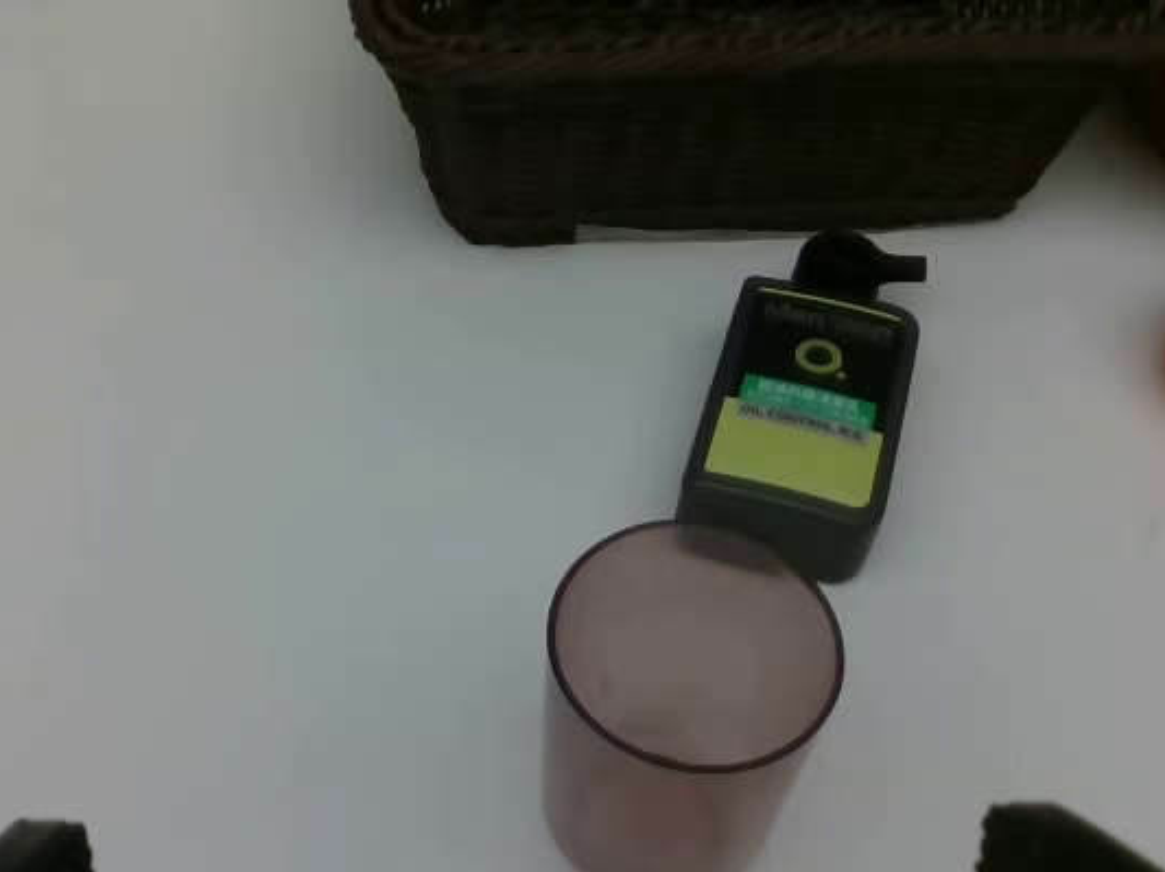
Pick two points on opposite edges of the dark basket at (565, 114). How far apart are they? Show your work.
Real size ≈ 24.5 cm
Edge pixels: (414, 122), (1078, 122)
Size in the image = 1078 - 414 = 664 px
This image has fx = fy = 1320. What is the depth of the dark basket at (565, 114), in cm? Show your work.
Distance = focal length × real size / size in the image = 1320 × 24.5 / 664 = 48.7 cm
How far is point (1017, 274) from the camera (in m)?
0.533
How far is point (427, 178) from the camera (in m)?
0.531
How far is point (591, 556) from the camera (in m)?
0.320
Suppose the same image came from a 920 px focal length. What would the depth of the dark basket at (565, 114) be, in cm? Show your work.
Distance = focal length × real size / size in the image = 920 × 24.5 / 664 = 33.9 cm
